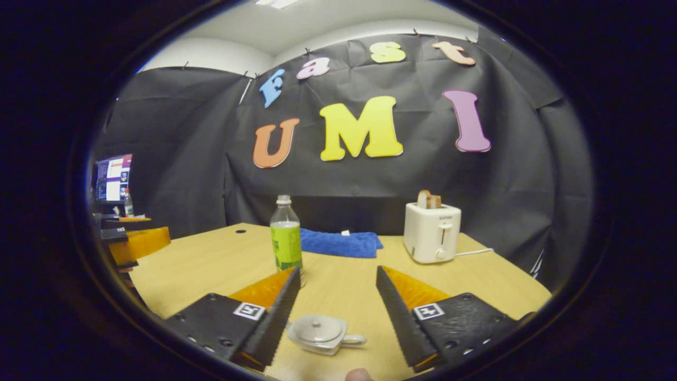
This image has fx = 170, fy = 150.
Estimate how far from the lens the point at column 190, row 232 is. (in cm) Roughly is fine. ~86 centimeters
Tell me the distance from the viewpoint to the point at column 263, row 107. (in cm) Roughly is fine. ~102 centimeters
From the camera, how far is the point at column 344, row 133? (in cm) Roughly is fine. ~73 centimeters
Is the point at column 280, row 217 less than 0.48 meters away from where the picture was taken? yes
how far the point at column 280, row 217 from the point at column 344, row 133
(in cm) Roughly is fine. ~60 centimeters
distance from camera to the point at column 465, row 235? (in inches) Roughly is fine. ~23 inches
